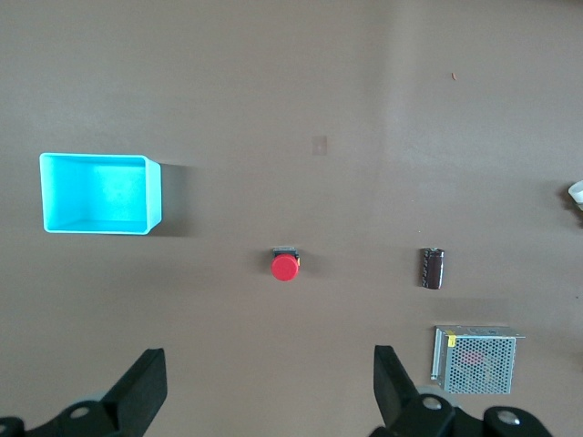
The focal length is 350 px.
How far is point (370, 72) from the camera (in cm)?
53.4
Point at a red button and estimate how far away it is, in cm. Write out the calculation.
Pixel: (284, 264)
Edge pixels: (271, 267), (298, 267)
Apparent size = 298 − 271 = 27 px
True size ≈ 3.7 cm
Depth = focal length × true size ÷ apparent size = 350 × 3.7 ÷ 27 = 48.0 cm
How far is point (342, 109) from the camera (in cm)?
54.1
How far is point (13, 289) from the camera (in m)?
0.565
